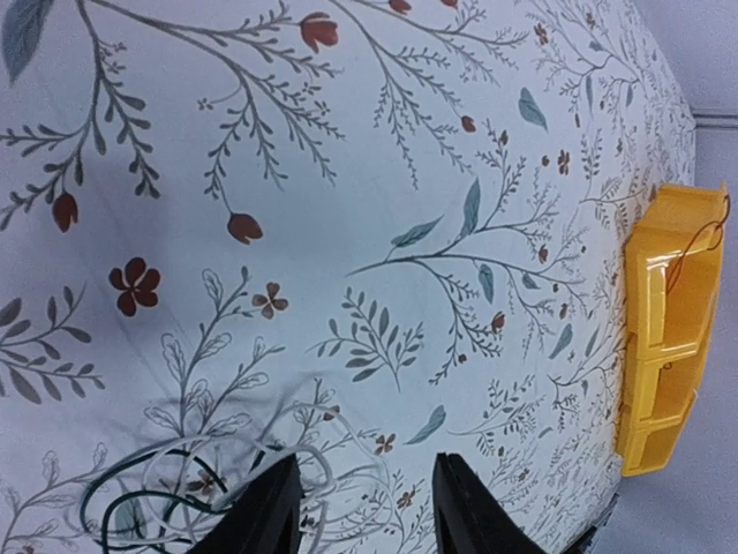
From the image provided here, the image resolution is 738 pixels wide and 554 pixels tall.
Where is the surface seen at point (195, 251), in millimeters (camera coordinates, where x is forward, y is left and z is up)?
(113, 52, 6)

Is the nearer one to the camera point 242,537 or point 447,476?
point 242,537

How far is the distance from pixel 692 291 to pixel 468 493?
428 millimetres

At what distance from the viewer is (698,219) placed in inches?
10.44

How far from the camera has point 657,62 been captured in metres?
0.33

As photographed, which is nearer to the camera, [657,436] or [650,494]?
[657,436]

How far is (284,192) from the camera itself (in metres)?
0.13

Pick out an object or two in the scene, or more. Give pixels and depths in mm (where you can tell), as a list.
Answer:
- cables (173, 485)
- tray (669, 335): 305 mm

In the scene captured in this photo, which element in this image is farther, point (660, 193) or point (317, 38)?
point (660, 193)

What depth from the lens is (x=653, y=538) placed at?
497mm

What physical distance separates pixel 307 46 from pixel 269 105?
26 millimetres

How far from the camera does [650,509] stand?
1.705 ft

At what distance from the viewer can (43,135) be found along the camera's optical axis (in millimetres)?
81

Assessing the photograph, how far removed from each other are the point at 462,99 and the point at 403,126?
39mm

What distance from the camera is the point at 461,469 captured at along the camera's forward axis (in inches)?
3.22

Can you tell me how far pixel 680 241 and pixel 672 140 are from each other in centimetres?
23.2

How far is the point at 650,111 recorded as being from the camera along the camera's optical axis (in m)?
0.32

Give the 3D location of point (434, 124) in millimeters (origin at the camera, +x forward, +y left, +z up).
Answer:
(156, -29, 62)
